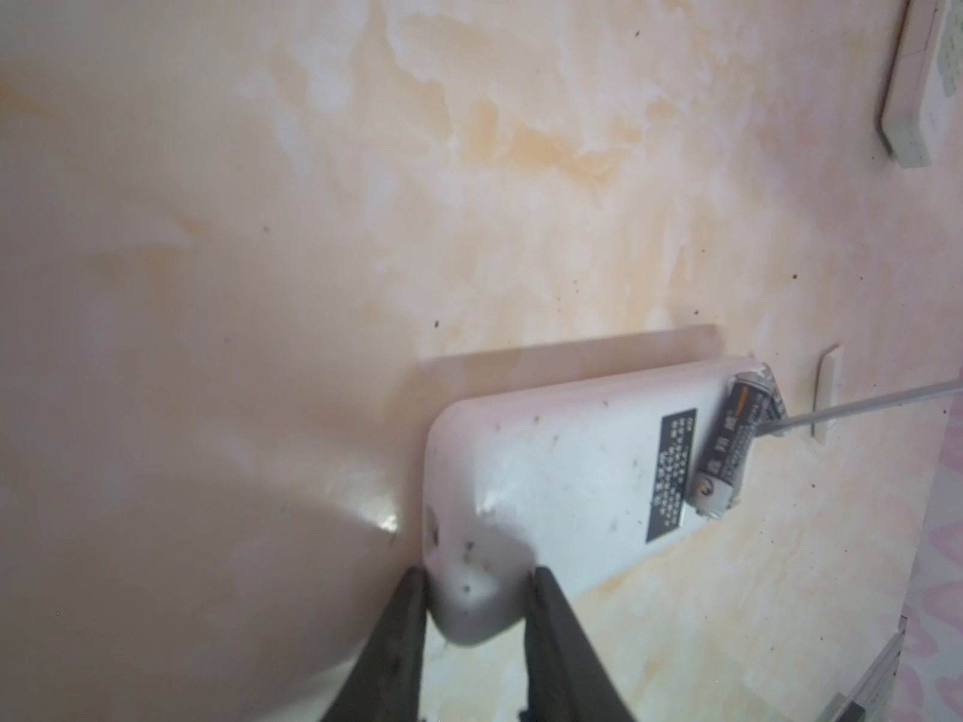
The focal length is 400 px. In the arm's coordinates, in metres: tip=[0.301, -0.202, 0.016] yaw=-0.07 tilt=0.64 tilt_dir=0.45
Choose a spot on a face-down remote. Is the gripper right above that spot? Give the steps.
Face-down remote: pixel (551, 476)
Spot straight below the gripper: (470, 594)
Gap right in the image ~ 0.017 m
Gap up in the image ~ 0.026 m
Image right, in the arm's axes = (cos(yaw), sin(yaw)) = (cos(-0.07), sin(-0.07)) = (0.998, -0.070)
Image up, in the arm's axes = (-sin(yaw), cos(yaw)) = (0.070, 0.998)
Move = gap right * image right + gap up * image up = 0.017 * (0.998, -0.070) + 0.026 * (0.070, 0.998) = (0.019, 0.025) m
Target = tip + move = (0.301, -0.202) + (0.019, 0.025) = (0.320, -0.177) m
Distance to move = sqrt(0.019**2 + 0.025**2) = 0.031 m
Lined up (within 0.02 m)? 0.031 >= 0.02, so no
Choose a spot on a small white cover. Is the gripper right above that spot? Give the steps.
Small white cover: pixel (824, 394)
Spot straight below the gripper: (470, 594)
Gap right in the image ~ 0.235 m
Gap up in the image ~ 0.011 m
Image right, in the arm's axes = (cos(yaw), sin(yaw)) = (cos(-0.07), sin(-0.07)) = (0.998, -0.070)
Image up, in the arm's axes = (-sin(yaw), cos(yaw)) = (0.070, 0.998)
Move = gap right * image right + gap up * image up = 0.235 * (0.998, -0.070) + 0.011 * (0.070, 0.998) = (0.235, -0.005) m
Target = tip + move = (0.301, -0.202) + (0.235, -0.005) = (0.536, -0.207) m
Distance to move = sqrt(0.235**2 + (-0.005)**2) = 0.235 m
Lined up (within 0.02 m)? 0.235 >= 0.02, so no
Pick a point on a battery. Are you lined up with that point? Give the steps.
Battery: pixel (725, 444)
Spot straight below the gripper: (470, 594)
Gap right in the image ~ 0.087 m
Gap up in the image ~ 0.021 m
Image right, in the arm's axes = (cos(yaw), sin(yaw)) = (cos(-0.07), sin(-0.07)) = (0.998, -0.070)
Image up, in the arm's axes = (-sin(yaw), cos(yaw)) = (0.070, 0.998)
Move = gap right * image right + gap up * image up = 0.087 * (0.998, -0.070) + 0.021 * (0.070, 0.998) = (0.088, 0.015) m
Target = tip + move = (0.301, -0.202) + (0.088, 0.015) = (0.389, -0.187) m
Distance to move = sqrt(0.088**2 + 0.015**2) = 0.089 m
Lined up (within 0.02 m)? 0.089 >= 0.02, so no
